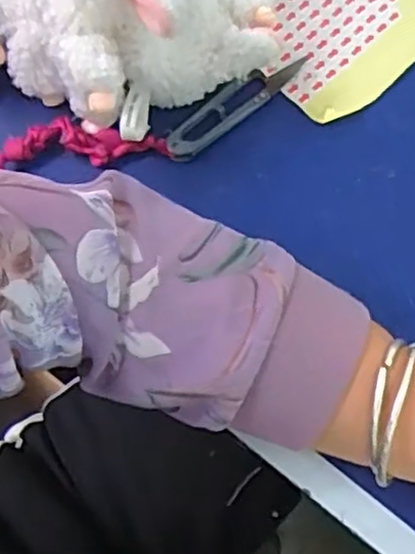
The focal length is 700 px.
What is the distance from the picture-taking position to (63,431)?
1.771 feet

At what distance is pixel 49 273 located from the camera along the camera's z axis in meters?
0.292

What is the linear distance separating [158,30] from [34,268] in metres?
0.139

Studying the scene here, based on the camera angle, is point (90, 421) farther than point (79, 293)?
Yes

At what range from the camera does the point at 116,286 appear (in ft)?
1.003

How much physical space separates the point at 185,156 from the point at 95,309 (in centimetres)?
13.5

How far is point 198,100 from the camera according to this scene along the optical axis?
0.406 metres

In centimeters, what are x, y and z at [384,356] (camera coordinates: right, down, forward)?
(8.2, 3.6, 31.8)

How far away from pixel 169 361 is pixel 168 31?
0.161m

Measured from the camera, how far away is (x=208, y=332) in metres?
0.312

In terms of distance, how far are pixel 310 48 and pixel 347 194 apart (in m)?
0.101

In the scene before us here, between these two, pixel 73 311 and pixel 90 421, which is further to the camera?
pixel 90 421

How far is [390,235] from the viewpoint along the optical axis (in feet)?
1.288

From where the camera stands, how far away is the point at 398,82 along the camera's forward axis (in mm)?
420

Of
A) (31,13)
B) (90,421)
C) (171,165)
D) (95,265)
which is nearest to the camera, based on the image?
(95,265)

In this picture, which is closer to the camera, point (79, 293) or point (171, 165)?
point (79, 293)

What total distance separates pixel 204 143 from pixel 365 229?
0.349 feet

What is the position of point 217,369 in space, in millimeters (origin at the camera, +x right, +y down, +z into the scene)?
(5, 40, 309)

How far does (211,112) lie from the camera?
410mm

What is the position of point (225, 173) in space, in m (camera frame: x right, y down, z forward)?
(0.011, -0.061, 0.405)

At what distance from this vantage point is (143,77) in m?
0.382

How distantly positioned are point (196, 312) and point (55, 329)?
2.37 inches

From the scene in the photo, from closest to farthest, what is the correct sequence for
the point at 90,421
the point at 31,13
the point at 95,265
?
1. the point at 95,265
2. the point at 31,13
3. the point at 90,421
